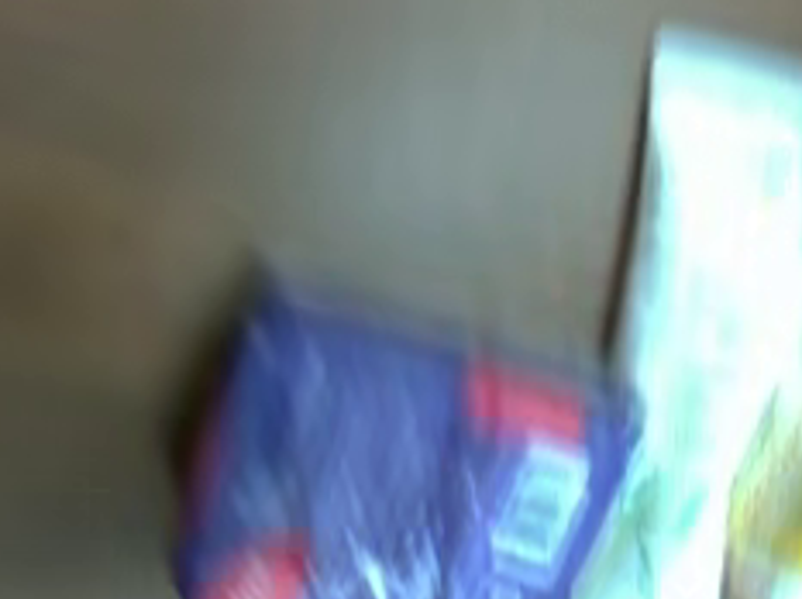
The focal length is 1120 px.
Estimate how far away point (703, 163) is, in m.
0.338
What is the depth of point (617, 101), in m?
0.351
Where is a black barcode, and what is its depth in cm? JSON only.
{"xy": [542, 507], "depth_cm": 31.3}
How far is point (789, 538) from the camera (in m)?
0.329
